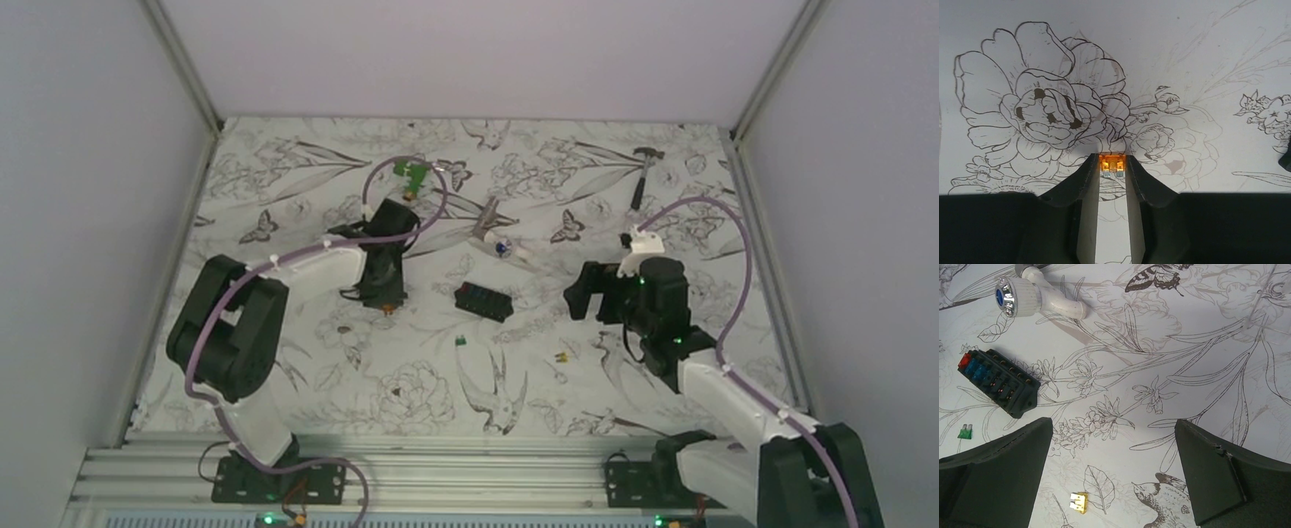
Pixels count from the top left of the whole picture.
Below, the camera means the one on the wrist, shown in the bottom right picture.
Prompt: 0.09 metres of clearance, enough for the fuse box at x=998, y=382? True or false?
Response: true

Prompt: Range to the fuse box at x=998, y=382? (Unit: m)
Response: 0.244

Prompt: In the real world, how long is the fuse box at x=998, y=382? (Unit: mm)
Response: 107

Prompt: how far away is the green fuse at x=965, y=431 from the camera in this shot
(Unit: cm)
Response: 28.2

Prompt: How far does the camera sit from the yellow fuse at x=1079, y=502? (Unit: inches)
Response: 8.9

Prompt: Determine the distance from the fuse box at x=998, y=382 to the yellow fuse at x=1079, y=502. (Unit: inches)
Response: 6.3

